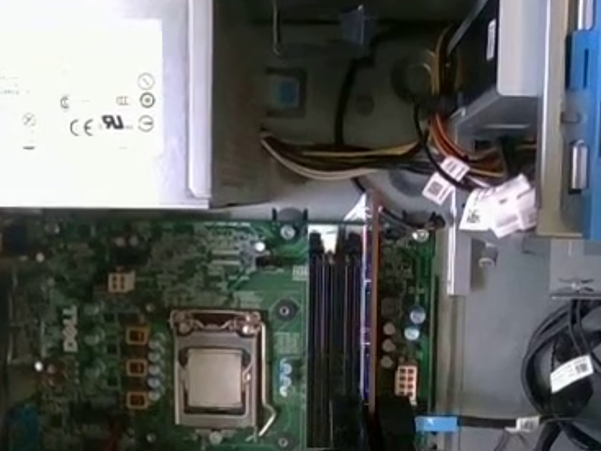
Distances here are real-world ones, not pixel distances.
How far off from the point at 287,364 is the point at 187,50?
0.644 feet

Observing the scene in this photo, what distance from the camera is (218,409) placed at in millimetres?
361

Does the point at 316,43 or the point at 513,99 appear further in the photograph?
the point at 316,43

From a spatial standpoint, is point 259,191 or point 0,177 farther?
point 259,191

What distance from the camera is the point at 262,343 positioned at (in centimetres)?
35.7

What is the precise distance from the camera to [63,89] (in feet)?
0.71

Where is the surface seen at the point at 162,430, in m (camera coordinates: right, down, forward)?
(-0.078, 0.117, 0.367)

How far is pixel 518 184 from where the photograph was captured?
0.23 meters

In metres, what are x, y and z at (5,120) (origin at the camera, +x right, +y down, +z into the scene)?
(-0.097, -0.035, 0.217)

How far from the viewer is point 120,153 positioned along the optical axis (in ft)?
0.71

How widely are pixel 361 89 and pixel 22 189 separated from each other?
0.656ft

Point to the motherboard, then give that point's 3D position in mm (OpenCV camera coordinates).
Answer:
[92,305], at (-114, 44, 358)

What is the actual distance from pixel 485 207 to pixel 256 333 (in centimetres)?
16.3

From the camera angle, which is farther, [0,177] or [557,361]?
[557,361]

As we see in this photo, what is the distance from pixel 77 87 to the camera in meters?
0.21

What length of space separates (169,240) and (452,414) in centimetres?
19.0

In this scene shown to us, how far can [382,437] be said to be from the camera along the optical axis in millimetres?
139

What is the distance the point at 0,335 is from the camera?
0.32 meters
